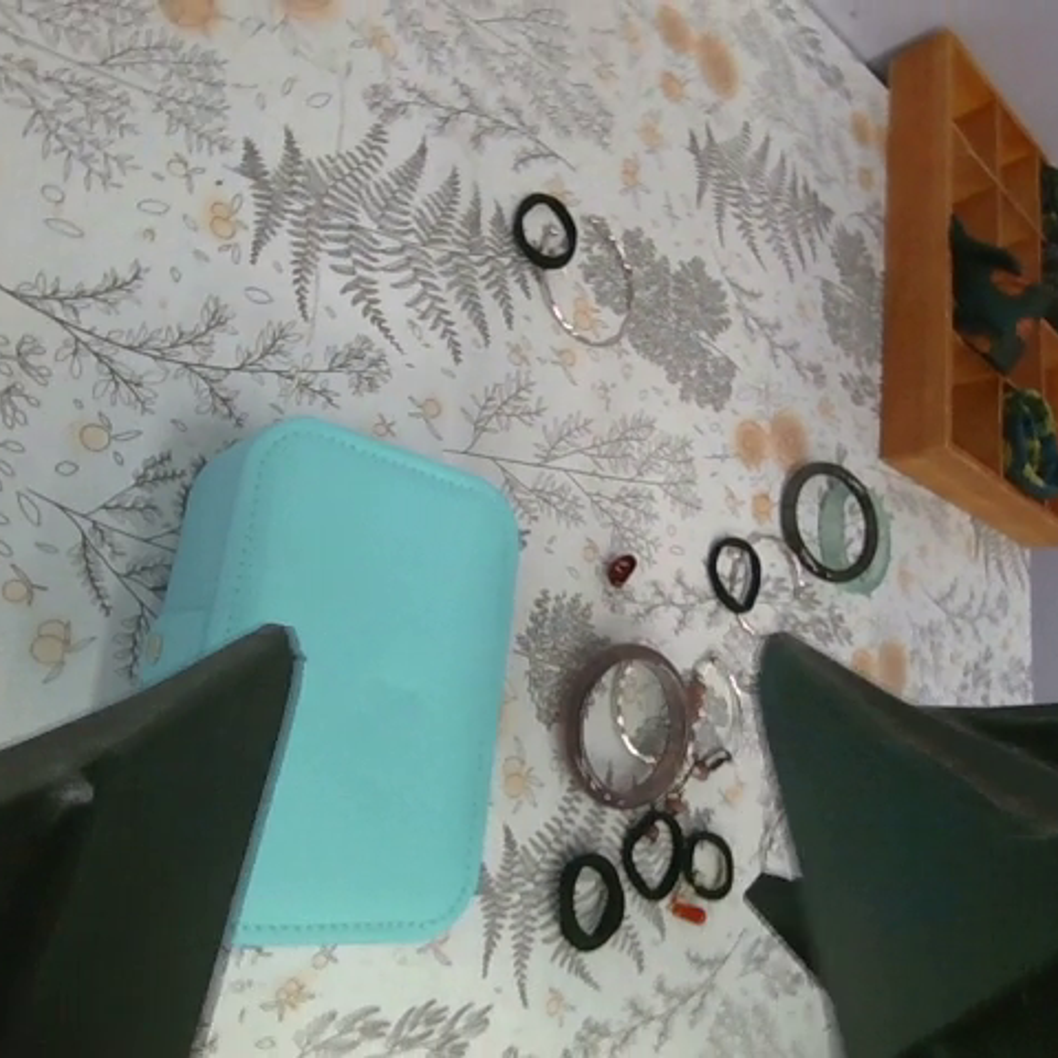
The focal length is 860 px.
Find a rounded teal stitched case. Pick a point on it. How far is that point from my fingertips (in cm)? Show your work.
Where the fingertips would meet: pixel (513, 648), depth ≈ 14.9 cm
Rounded teal stitched case: pixel (322, 530), depth ≈ 26.6 cm
Forward = object depth - fingertip depth = 26.6 - 14.9 = 11.7 cm
Right of the fingertips ≈ -6.2 cm
Down from the fingertips ≈ -2.2 cm
Total distance = √(forward² + right² + down²) = √(11.7² + (-6.2)² + (-2.2)²) = 13.4 cm
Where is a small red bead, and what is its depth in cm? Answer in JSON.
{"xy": [627, 563], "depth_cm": 42.2}
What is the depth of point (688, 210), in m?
0.49
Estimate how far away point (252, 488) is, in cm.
25.4
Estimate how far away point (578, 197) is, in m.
0.44
